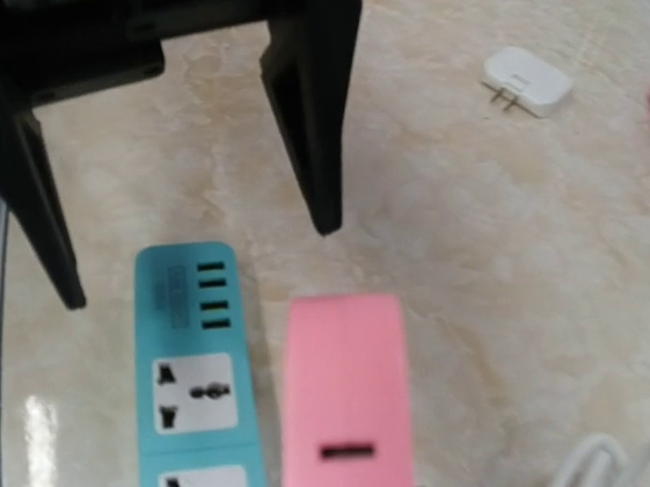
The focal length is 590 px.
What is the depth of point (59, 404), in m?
0.25
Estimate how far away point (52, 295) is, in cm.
28.7
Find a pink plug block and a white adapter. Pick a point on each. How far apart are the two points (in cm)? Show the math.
Pink plug block: pixel (347, 397), depth: about 7.5 cm
White adapter: pixel (521, 78), depth: about 44.5 cm
Offset across the image: about 19.0 cm
Depth offset = 44.5 - 7.5 = 37.0 cm
Distance = sqrt(offset across the image^2 + depth offset^2) = sqrt(19.0^2 + 37.0^2) = 41.6 cm
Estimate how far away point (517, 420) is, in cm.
27.6
